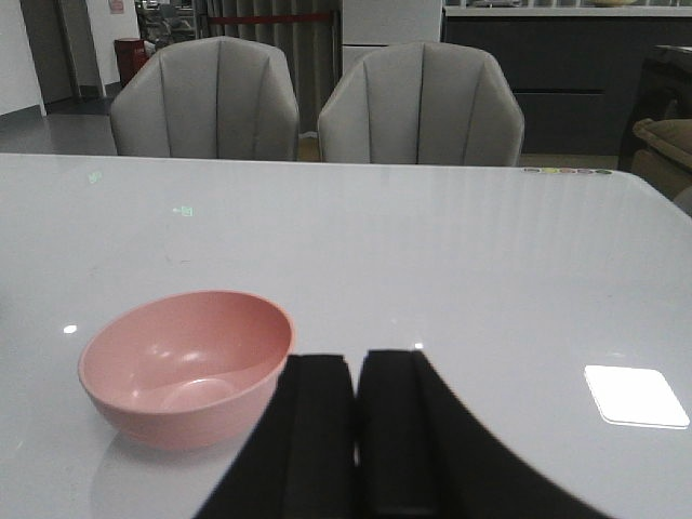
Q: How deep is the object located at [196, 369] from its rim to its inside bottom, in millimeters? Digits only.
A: 50
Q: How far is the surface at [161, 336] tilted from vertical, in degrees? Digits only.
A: 45
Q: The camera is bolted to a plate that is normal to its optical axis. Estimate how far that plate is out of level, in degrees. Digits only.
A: 63
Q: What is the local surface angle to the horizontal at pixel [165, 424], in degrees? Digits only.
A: 77
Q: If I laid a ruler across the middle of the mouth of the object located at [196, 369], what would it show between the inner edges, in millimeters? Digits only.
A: 126
